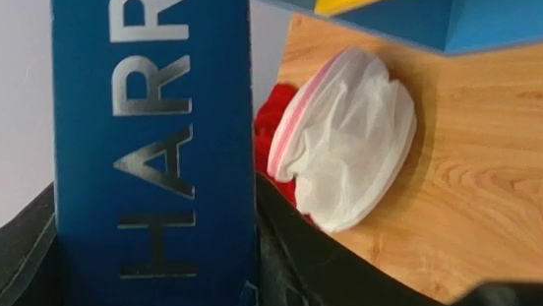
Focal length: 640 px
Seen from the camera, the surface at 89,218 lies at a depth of 4.1 inches.
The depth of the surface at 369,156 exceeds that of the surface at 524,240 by 4.0 inches.
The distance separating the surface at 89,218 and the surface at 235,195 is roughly 1.0 inches.
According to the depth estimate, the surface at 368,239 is 25.9 inches from the camera.
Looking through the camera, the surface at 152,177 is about 4.1 inches away.
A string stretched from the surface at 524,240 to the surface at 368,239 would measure 7.4 inches.
